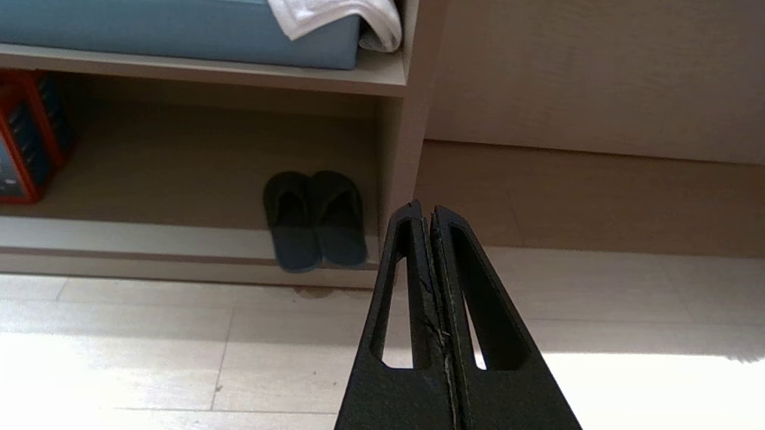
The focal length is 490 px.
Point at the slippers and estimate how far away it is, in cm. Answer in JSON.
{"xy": [320, 221], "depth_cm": 91.2}
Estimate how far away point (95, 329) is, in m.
0.82
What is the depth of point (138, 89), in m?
1.14
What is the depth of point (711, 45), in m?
1.15
